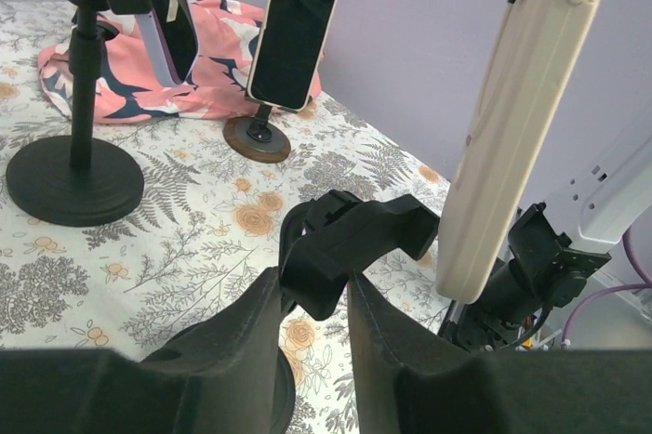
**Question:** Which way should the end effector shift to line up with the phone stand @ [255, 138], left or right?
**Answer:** left

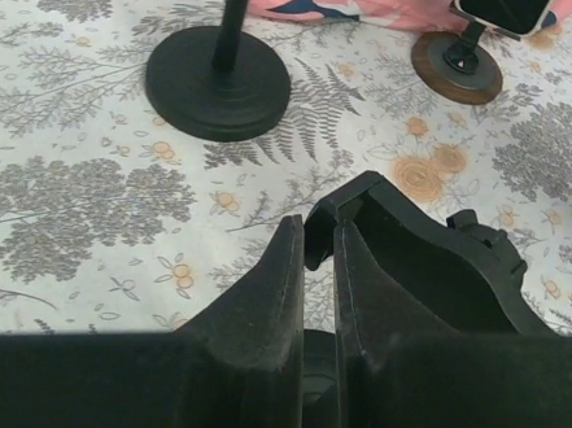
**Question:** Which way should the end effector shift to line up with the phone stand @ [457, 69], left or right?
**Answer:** right

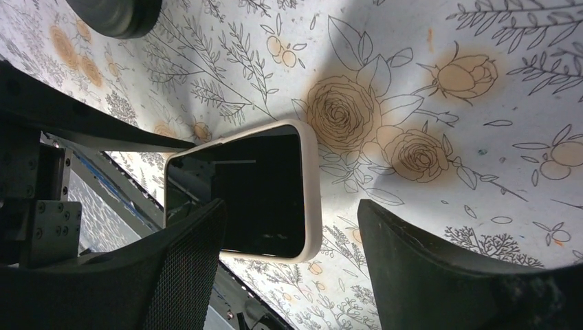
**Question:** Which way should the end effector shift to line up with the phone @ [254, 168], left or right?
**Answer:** left

